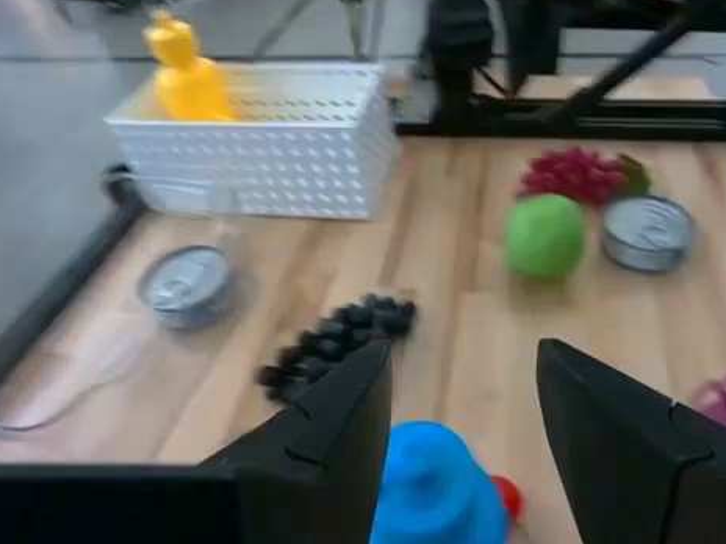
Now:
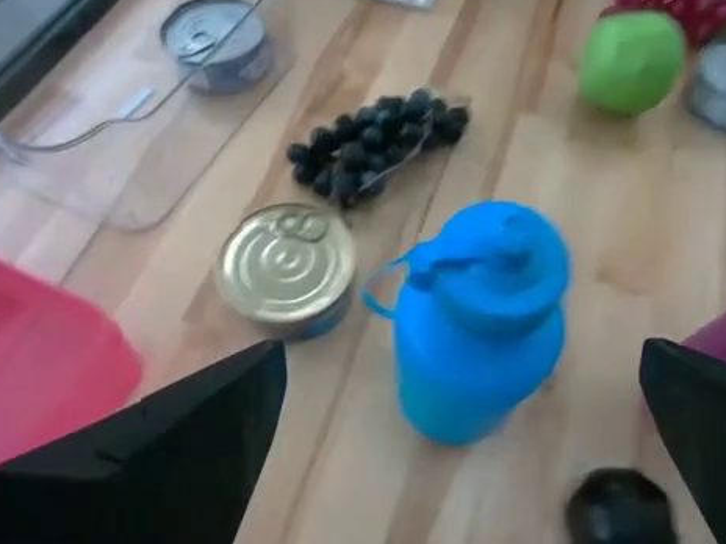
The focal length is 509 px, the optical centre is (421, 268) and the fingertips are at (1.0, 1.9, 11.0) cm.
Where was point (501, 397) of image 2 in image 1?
out of view
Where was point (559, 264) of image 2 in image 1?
[469, 473]
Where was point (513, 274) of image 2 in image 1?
[429, 489]
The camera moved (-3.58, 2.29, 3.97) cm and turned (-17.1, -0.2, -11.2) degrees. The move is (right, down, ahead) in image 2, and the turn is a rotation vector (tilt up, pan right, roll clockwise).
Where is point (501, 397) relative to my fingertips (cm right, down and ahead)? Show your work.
Same point in image 1: out of view, so can't triangulate
Depth by eye ≈ 21.0 cm
Right of the camera = (x - centre x) * depth / focal length = (501 - 421) * 21.0 / 509 = 3.3 cm
Down from the camera = (y - centre y) * depth / focal length = (397 - 268) * 21.0 / 509 = 5.3 cm
Offset = (right, down, depth) - fingertips = (3.3, 5.3, 21.0) - (1.0, 1.9, 11.0) = (2.3, 3.4, 10.0) cm
Is that point where the fingertips would close? no
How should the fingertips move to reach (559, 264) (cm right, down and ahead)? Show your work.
Same point in image 1: (469, 473)
Lens distortion: small
Without the rotation = (469, 473) rotated by (17.1, 0.2, 11.2) degrees = (444, 317)
Parallax in x = 444 - 559 = -115 px
Pixels from centre = 444 - 421 = 23 px
Depth = (focal length * move right - pixels from centre * move ahead) / parallax = (509 * (-3.58) - 23 * 3.97) / (-115) = (-1822.22 - 91.31) / (-115) = -1913.53 / (-115) = 16.6 cm
Right of the camera = (x - centre x) * depth / focal length = (559 - 421) * 16.6 / 509 = 4.5 cm
Down from the camera = (y - centre y) * depth / focal length = (264 - 268) * 16.6 / 509 = -0.1 cm
Offset = (right, down, depth) - fingertips = (4.5, -0.1, 16.6) - (1.0, 1.9, 11.0) = (3.5, -2.0, 5.6) cm
Is that point where the fingertips would close? no
